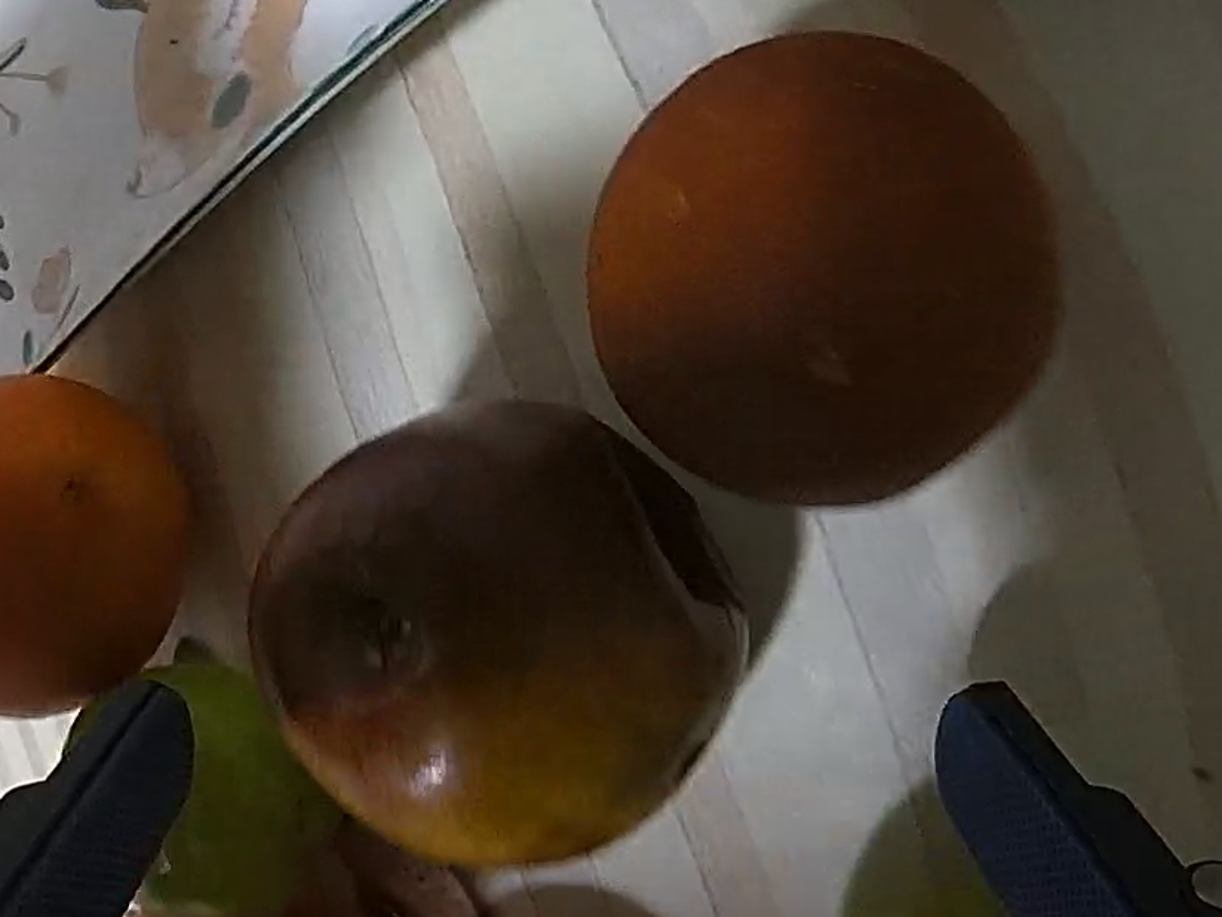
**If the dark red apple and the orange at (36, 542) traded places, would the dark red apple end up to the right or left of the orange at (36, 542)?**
left

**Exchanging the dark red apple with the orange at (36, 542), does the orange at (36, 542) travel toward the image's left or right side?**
right

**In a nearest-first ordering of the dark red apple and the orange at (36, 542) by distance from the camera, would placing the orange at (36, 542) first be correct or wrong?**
wrong

